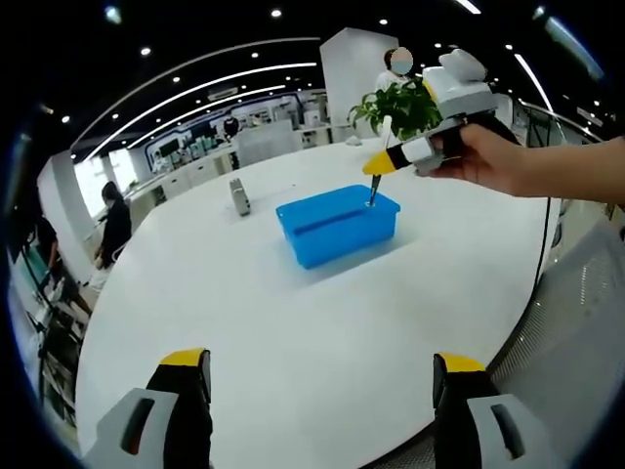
(1) Report the depth value at the point at x=399, y=387.
Solution: 14.9 centimetres.
(2) Quick sanity check: the point at x=274, y=326 more than 37 centimetres out from the camera? Return a boolean.
Solution: False
(3) I'd like the distance from the camera to the point at x=318, y=336.
Solution: 20.6 centimetres.
(4) Please report how much more distance separates the camera from the point at x=281, y=136 than from the point at x=419, y=303.
Solution: 125.7 centimetres.
(5) Is it the case that the point at x=258, y=172 lies farther from the camera than the point at x=334, y=215? Return a boolean.
Solution: True
(6) Say how far the point at x=318, y=336 is from the point at x=258, y=172.
Solution: 76.9 centimetres.
(7) Roughly how far is the point at x=281, y=136 from the point at x=334, y=215 in the actual scene?
Solution: 146.0 centimetres.
